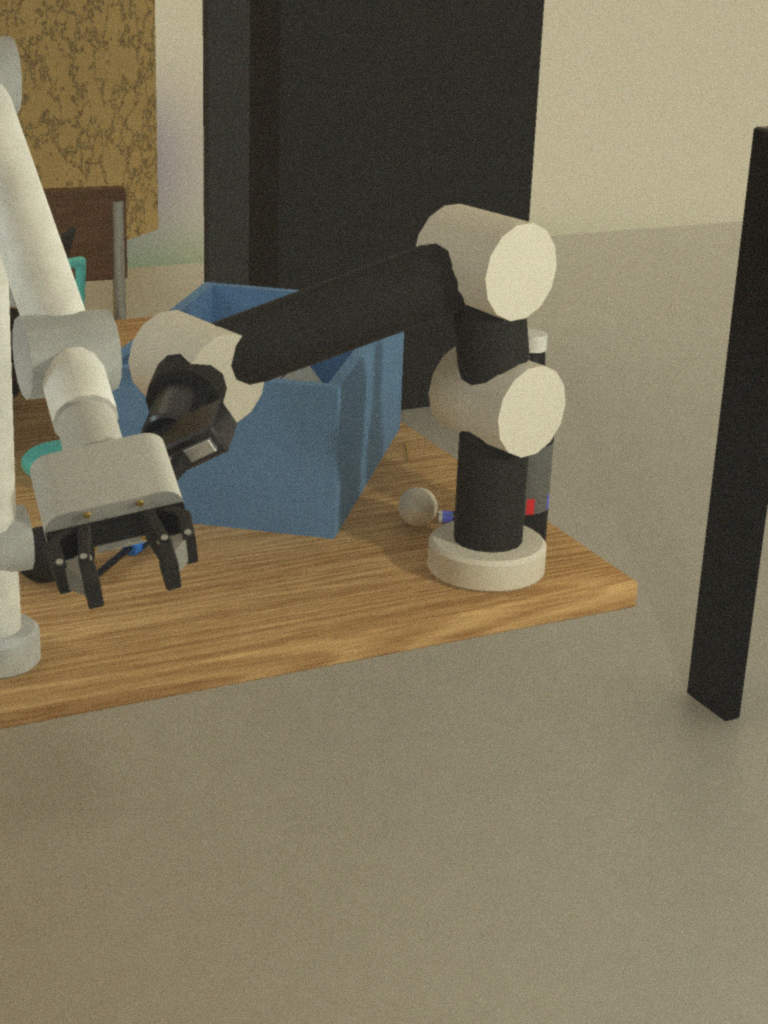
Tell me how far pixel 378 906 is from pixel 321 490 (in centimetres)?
108.7

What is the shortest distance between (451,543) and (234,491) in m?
0.25

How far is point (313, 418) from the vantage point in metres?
1.72

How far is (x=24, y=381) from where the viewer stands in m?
1.16

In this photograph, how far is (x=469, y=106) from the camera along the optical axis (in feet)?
15.31

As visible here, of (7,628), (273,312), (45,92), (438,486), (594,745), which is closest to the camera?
(7,628)

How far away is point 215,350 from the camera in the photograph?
1.54 metres

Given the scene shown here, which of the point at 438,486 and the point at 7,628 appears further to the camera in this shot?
the point at 438,486

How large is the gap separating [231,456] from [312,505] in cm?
10.1

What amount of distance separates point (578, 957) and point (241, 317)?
4.445 feet

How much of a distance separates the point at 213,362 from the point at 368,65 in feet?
10.27

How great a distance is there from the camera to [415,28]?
14.791 ft

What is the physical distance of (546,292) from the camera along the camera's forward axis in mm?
1562

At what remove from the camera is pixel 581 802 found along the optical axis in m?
2.93

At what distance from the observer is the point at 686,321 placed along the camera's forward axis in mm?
5987

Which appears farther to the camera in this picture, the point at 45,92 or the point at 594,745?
the point at 45,92

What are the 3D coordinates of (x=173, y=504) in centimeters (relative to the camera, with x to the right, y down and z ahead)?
(-13.5, -0.5, 105.5)

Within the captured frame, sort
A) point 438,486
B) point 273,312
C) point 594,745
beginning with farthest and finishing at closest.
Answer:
1. point 594,745
2. point 438,486
3. point 273,312

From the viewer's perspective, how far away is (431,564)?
1.68m

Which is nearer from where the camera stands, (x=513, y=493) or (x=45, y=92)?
(x=513, y=493)

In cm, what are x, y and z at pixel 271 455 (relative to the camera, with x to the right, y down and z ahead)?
(-12.0, -6.0, 174.7)

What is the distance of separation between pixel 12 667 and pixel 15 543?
11.4cm

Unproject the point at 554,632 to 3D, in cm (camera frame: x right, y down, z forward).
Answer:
(37.0, 26.1, 356.2)
